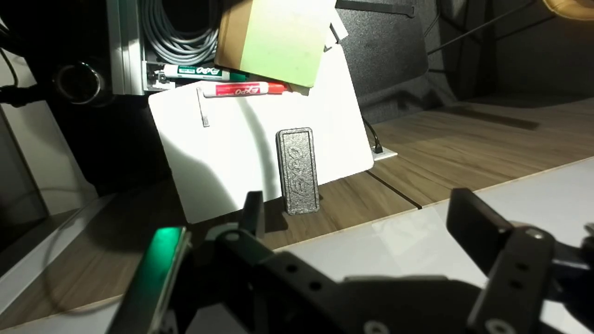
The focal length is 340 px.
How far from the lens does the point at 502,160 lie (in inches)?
34.37

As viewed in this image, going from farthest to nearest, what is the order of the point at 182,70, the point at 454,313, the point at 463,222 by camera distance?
the point at 182,70 → the point at 463,222 → the point at 454,313

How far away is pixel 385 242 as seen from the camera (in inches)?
25.57

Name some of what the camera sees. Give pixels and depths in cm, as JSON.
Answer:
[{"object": "red marker", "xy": [242, 89], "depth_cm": 49.7}, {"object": "white tabletop", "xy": [223, 148], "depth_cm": 51.2}, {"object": "green marker", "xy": [199, 72], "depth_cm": 49.7}, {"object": "thin dark strip", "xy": [202, 107], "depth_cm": 49.9}, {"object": "duster", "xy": [299, 172], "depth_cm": 50.8}, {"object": "green book", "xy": [283, 42], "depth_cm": 48.5}]

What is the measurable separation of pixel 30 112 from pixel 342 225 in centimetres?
131.1

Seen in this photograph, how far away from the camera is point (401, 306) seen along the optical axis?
0.278ft

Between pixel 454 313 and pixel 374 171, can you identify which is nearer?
pixel 454 313

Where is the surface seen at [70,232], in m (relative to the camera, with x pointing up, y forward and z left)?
(-0.213, 1.135, 0.755)

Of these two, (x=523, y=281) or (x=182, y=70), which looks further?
(x=182, y=70)

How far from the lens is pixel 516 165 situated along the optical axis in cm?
82.4

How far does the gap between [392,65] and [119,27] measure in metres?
0.429

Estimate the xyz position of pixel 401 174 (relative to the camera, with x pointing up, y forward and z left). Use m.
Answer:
(-0.018, 0.950, -0.289)

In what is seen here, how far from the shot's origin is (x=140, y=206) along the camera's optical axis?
3.970 ft

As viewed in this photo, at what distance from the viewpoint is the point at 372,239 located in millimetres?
673

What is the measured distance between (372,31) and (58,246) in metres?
1.085

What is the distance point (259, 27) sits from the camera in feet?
1.554

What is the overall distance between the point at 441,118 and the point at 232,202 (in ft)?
3.836

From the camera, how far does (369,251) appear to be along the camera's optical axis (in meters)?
0.640
